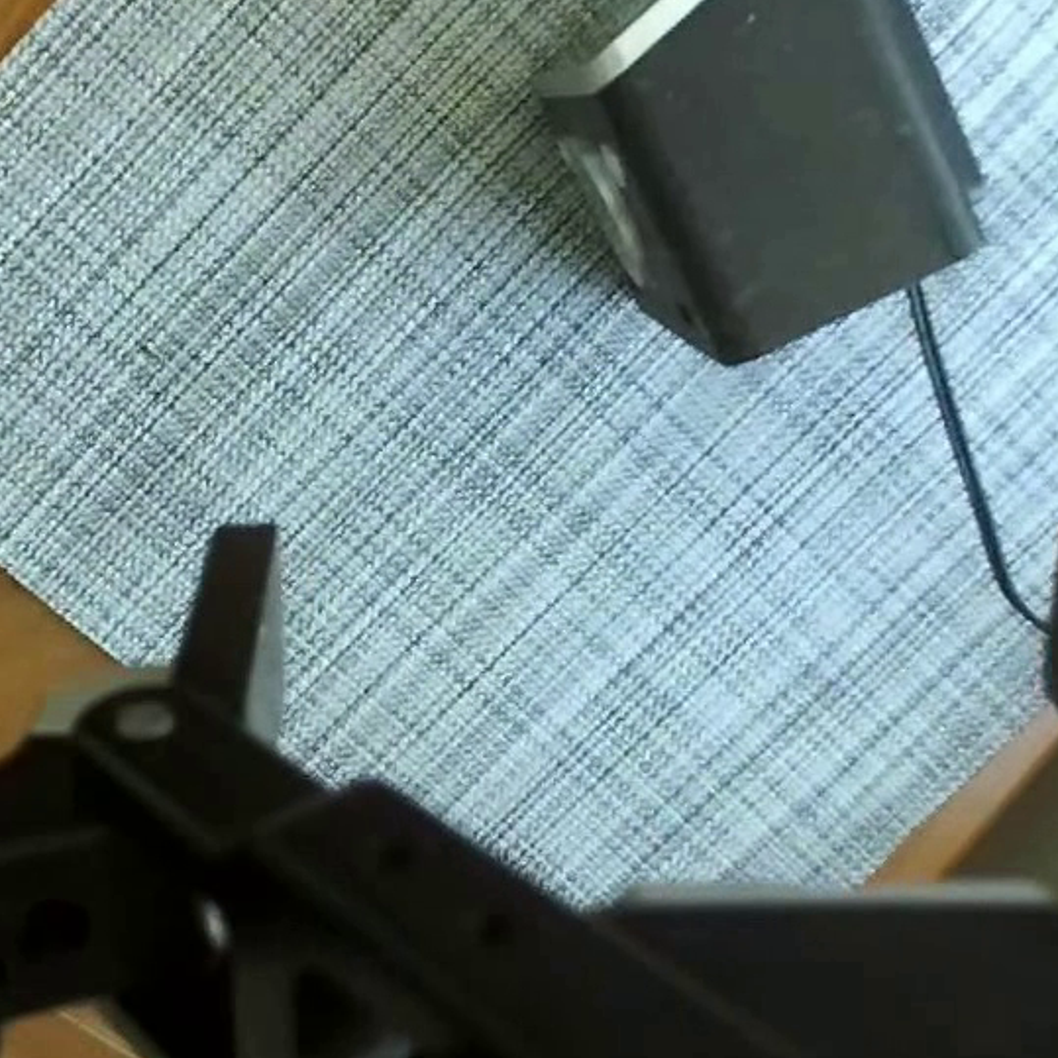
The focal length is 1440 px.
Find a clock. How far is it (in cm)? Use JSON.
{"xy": [788, 134], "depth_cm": 27.5}
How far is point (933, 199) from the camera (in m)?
0.278
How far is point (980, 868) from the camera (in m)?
0.426
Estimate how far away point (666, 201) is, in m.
0.280
